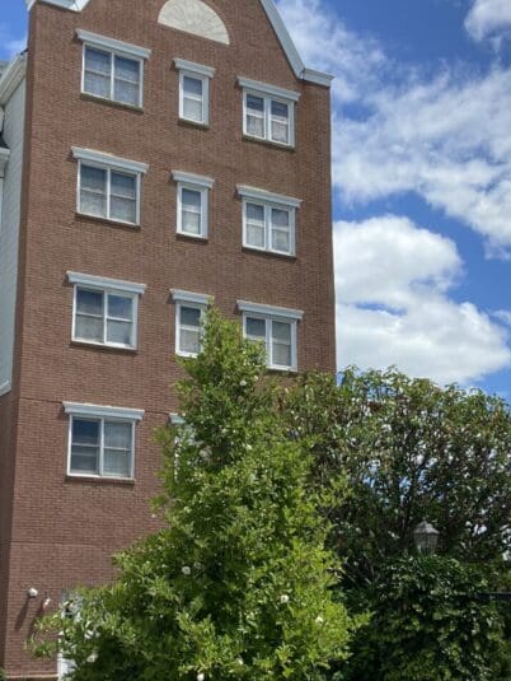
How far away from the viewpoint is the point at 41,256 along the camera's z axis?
936 inches

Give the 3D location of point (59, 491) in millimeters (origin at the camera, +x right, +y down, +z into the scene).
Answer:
(-4333, 3339, 22700)

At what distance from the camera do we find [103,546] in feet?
75.3

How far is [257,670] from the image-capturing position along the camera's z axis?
7872 mm

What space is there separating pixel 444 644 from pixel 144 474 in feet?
37.3

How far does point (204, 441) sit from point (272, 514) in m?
0.96

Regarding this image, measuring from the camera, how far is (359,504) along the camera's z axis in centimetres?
1895

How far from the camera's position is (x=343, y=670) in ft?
47.0

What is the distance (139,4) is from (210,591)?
2158 centimetres

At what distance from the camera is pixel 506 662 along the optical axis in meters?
14.6

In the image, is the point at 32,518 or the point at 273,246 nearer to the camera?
the point at 32,518

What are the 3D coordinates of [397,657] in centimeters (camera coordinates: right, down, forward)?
(190, 425, 1376)

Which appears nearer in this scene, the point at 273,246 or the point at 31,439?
the point at 31,439

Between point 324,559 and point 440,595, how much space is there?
18.7 ft

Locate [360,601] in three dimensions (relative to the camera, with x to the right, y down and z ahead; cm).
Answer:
(148, 368, 1448)

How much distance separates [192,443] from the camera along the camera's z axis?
9032 mm

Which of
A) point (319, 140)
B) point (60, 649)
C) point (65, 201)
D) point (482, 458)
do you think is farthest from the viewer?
point (319, 140)

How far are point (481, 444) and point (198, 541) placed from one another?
12.4 m

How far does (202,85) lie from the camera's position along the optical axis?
27.5m

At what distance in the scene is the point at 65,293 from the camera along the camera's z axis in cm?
2397

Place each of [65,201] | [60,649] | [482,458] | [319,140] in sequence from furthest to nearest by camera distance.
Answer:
[319,140], [65,201], [482,458], [60,649]

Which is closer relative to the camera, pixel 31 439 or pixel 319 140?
pixel 31 439

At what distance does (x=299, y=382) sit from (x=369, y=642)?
864 cm
